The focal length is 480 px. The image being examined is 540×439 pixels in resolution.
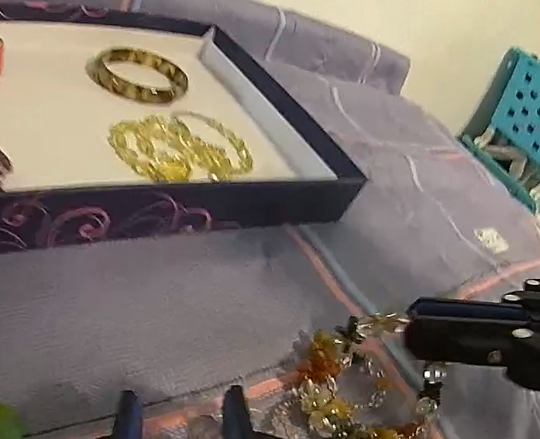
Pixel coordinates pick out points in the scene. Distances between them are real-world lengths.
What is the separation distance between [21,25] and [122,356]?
0.233 meters

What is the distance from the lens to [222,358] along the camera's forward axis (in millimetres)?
165

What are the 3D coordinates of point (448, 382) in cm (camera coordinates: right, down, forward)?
(9.0, 7.6, 21.3)

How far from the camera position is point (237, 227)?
222mm

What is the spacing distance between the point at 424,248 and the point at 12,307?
24.5 centimetres

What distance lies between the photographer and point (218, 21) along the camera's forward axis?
417mm

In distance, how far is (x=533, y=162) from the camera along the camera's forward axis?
82.9cm

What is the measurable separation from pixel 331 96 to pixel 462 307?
27.5cm

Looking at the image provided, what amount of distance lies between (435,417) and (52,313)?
16.6 cm

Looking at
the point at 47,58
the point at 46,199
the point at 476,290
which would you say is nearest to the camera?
the point at 46,199

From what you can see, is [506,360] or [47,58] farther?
[47,58]

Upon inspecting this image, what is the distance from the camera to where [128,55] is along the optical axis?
301 mm

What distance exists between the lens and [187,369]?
15.4 centimetres

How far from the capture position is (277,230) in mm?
239

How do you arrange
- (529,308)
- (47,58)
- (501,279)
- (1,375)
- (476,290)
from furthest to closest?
1. (501,279)
2. (476,290)
3. (47,58)
4. (529,308)
5. (1,375)

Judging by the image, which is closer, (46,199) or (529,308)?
(46,199)

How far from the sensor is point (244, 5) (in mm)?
433

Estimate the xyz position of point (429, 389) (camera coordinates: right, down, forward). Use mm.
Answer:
(73, 72, 194)

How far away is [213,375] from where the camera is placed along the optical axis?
6.21 inches

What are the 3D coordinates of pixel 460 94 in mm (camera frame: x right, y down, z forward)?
(360, -236, 821)

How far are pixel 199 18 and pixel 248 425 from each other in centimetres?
38.7

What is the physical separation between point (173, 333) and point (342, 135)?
0.244 meters

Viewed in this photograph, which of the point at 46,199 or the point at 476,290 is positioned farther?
the point at 476,290
